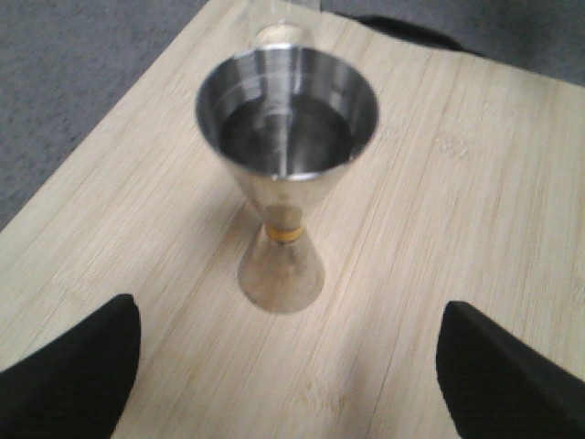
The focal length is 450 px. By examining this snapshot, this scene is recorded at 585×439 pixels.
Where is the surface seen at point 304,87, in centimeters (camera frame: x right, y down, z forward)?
(0.4, -3.5, 13.8)

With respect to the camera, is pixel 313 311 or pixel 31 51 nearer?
pixel 313 311

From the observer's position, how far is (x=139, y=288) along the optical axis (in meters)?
0.208

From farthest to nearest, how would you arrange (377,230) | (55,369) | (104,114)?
(104,114) → (377,230) → (55,369)

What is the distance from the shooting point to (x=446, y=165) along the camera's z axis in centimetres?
25.2

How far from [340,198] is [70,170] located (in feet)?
0.471

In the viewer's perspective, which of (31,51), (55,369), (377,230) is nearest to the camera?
(55,369)

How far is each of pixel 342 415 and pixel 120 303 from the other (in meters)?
0.117

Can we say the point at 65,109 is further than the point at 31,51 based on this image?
No

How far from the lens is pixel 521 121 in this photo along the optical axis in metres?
0.271

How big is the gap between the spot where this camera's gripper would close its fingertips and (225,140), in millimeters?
57

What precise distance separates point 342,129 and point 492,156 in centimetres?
15.5

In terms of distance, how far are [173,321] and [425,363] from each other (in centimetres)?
11.1

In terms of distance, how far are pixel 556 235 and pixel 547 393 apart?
18.2 centimetres

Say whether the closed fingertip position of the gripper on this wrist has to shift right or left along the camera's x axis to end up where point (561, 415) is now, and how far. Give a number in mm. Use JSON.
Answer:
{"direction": "right", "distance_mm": 41}

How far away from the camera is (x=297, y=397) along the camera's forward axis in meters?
0.186

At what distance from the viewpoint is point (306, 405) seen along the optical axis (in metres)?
0.184

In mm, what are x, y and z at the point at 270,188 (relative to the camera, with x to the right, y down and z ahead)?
(-6, -3, 119)

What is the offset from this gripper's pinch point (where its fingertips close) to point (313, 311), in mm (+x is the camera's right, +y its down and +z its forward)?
(10, 17, 89)

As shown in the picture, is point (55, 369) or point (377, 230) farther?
point (377, 230)

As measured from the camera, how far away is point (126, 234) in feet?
0.729

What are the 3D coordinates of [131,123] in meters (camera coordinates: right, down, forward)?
(-0.093, -0.045, 0.259)

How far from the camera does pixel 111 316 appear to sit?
0.318 feet

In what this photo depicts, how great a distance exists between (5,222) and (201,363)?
13.8 cm

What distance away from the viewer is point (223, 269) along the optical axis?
0.214 metres

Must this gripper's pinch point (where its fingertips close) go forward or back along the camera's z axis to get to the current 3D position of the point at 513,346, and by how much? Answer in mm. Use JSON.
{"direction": "back", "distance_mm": 26}

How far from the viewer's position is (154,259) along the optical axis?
21.6 centimetres
